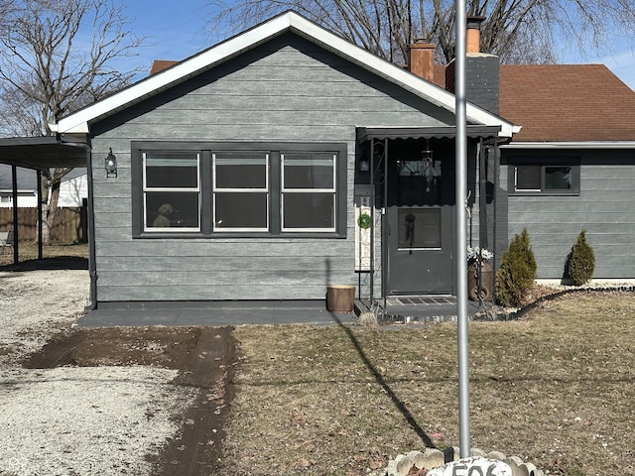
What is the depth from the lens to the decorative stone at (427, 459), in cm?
403.9
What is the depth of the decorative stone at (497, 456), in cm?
393.0
